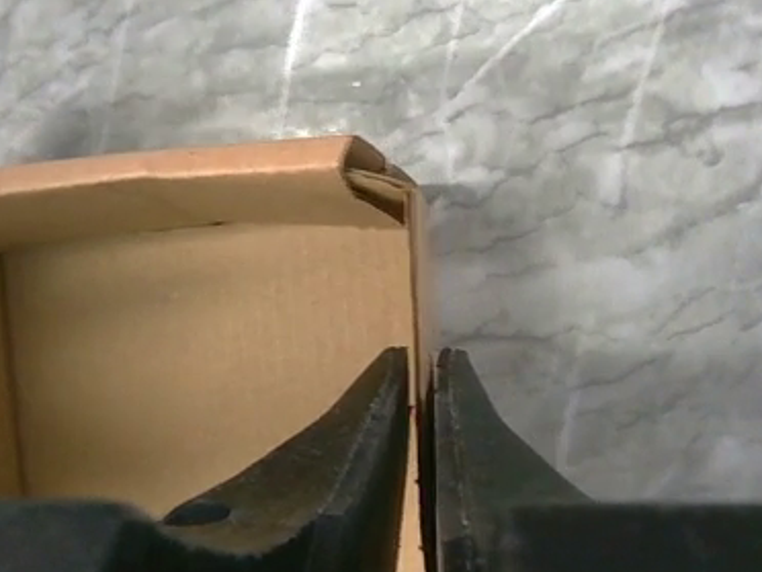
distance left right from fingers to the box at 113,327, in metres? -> Maybe 0.071 metres to the left.
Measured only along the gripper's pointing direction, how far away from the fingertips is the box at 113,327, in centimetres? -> That'd be 2.4 centimetres.
